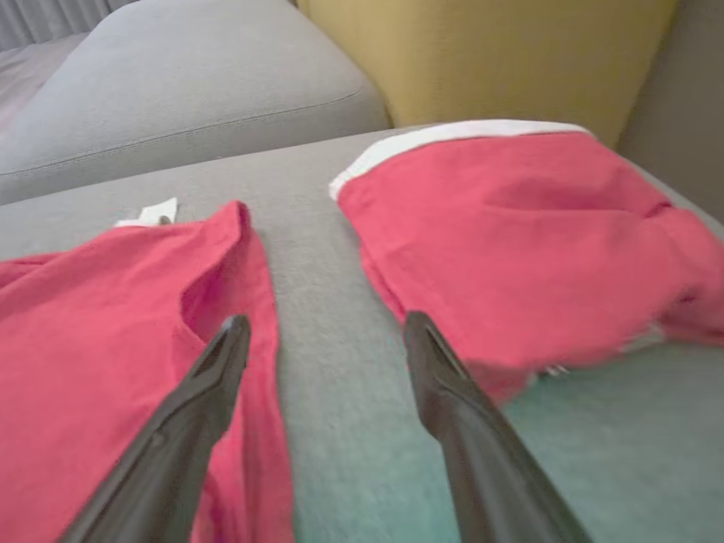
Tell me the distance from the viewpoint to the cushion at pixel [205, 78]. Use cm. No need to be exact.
Somewhere near 52 cm.
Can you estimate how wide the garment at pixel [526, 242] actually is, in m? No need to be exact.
I'd estimate 0.16 m.
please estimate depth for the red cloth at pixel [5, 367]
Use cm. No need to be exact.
The red cloth at pixel [5, 367] sits about 17 cm away.
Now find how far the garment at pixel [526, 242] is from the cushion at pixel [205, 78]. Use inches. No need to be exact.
Best guess: 20 in.
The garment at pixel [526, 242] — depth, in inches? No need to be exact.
Looks like 6 in.
